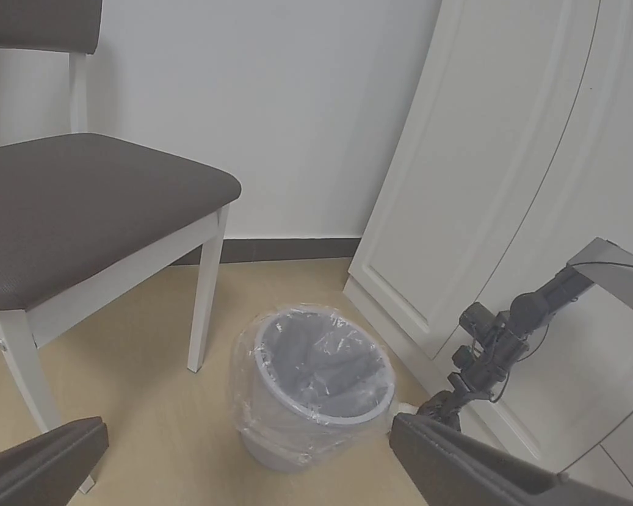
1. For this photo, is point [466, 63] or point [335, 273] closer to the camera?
point [466, 63]
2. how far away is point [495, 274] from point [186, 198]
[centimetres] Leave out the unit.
64.0
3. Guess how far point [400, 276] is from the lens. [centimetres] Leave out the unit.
88.6
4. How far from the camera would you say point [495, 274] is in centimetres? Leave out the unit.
66.4
